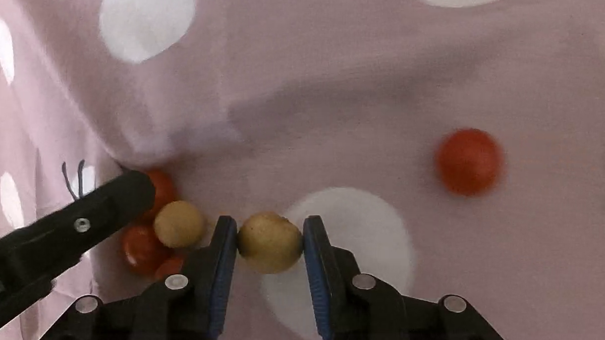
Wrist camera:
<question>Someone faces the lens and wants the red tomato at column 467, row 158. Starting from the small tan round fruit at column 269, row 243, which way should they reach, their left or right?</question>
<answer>left</answer>
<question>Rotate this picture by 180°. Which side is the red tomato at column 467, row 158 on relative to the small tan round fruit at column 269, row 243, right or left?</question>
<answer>left</answer>
